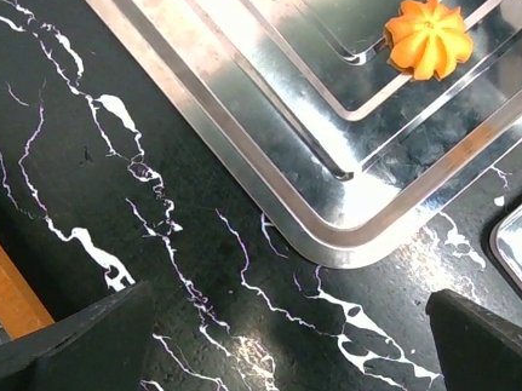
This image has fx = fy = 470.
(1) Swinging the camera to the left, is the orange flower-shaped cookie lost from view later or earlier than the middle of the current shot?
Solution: earlier
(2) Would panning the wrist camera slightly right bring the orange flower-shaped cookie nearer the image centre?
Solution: yes
